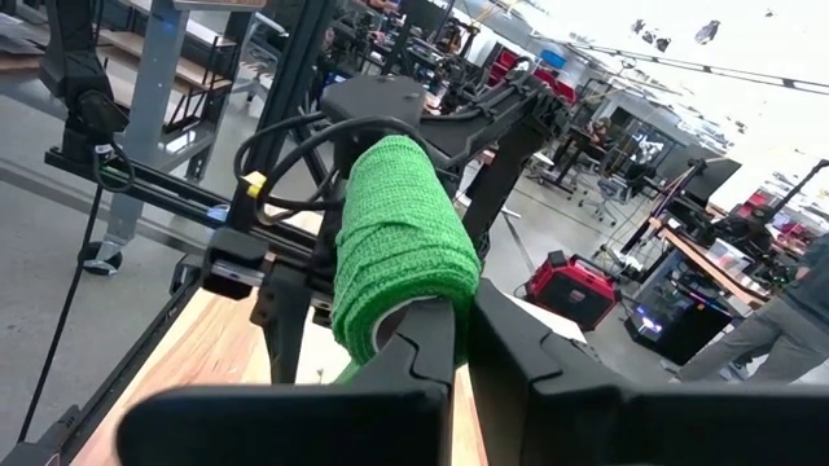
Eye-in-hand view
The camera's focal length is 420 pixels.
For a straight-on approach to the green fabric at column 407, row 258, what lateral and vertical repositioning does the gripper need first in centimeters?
1.2 to the left; 1.4 up
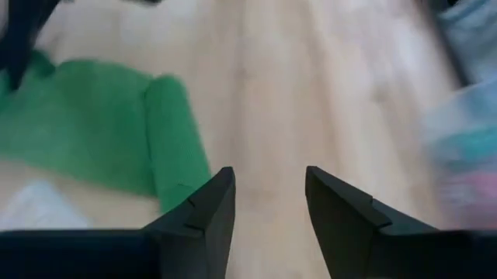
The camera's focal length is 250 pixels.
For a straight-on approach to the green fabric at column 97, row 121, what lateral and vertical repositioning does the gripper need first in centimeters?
12.6 to the left; 0.0 up
